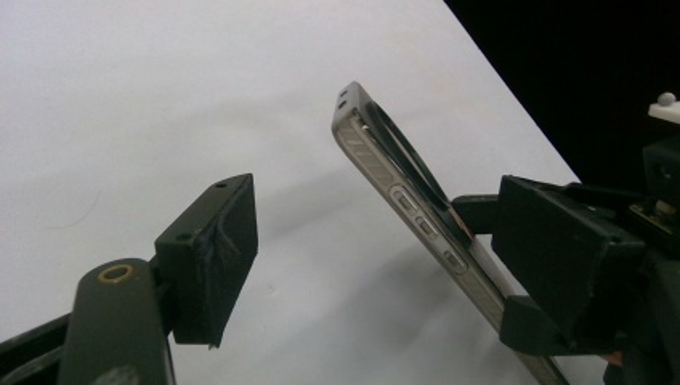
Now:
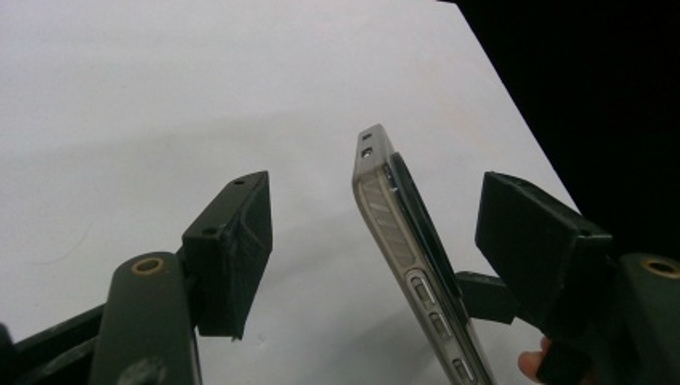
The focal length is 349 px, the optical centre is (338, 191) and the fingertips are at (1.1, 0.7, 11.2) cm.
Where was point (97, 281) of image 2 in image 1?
[111, 241]
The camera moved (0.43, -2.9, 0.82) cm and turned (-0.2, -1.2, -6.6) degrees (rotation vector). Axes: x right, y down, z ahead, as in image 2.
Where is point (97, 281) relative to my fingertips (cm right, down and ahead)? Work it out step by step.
Match in image 1: (111, 241)
Lens distortion: small
With the camera's turn undone = (111, 241) rotated by (0.2, 1.2, 6.6) degrees = (117, 213)
Shift in y = 213 − 281 = -68 px
Pixels from centre = 213 − 191 = 22 px
Depth = (focal length × move down − pixels from centre × move ahead) ÷ shift = (349 × (-2.9) − 22 × 0.82) ÷ (-68) = (-1012.1 − 18.04) ÷ (-68) = -1030.14 ÷ (-68) = 15.1 cm
Right of the camera ≈ -10.6 cm
Down from the camera ≈ 3.9 cm
Offset = (right, down, depth) − fingertips = (-10.6, 3.9, 15.1) − (1.1, 0.7, 11.2) = (-11.7, 3.2, 3.9) cm
Between the fingers? no
